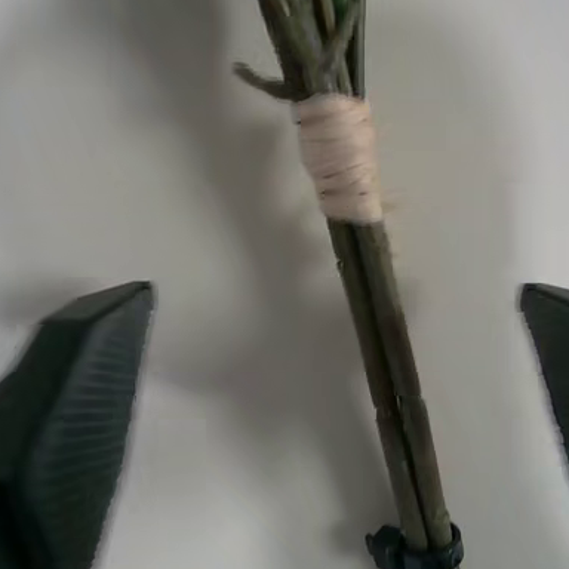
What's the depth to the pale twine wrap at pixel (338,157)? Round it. 11 cm.
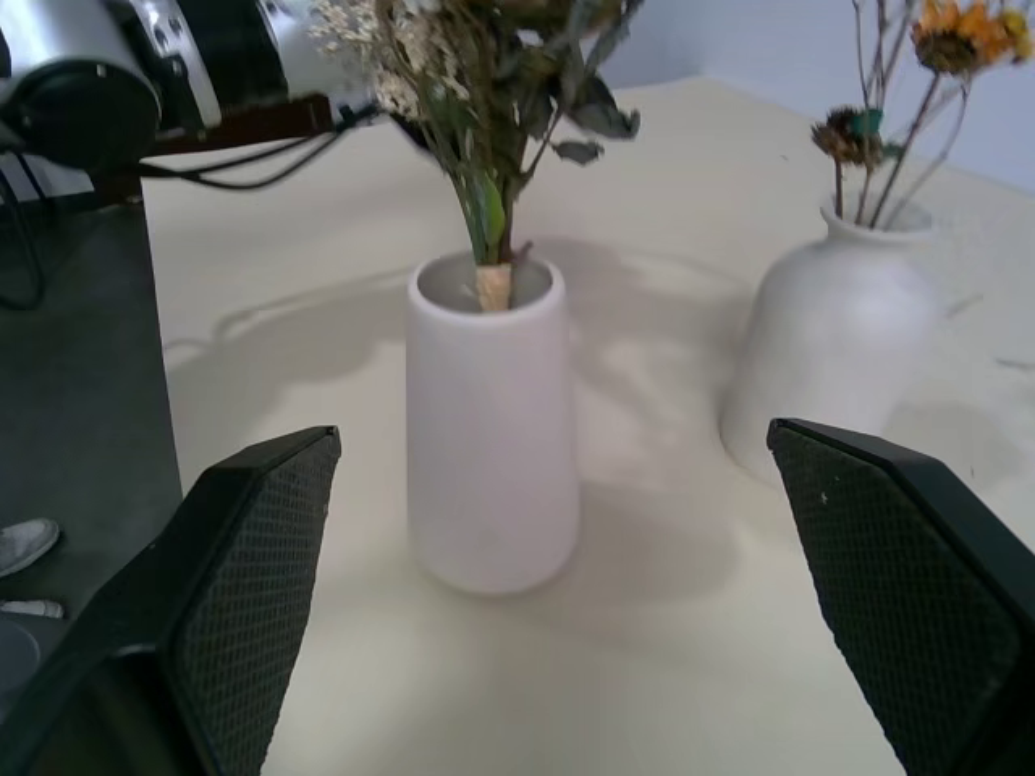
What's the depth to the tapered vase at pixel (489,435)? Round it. 23 cm.
